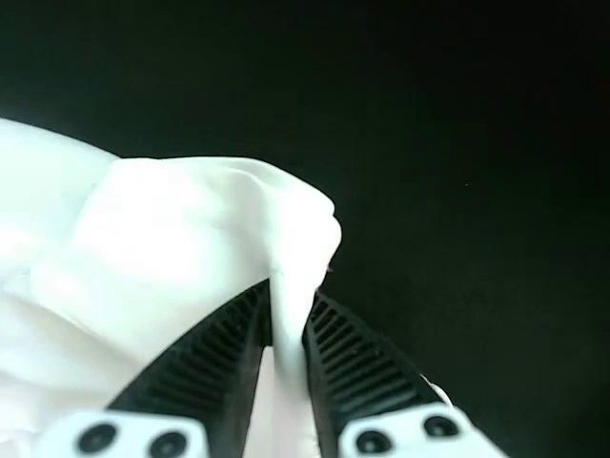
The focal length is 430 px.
Need the farther of the spot at pixel (x=253, y=36) and the spot at pixel (x=225, y=348) from the camera.
A. the spot at pixel (x=253, y=36) B. the spot at pixel (x=225, y=348)
A
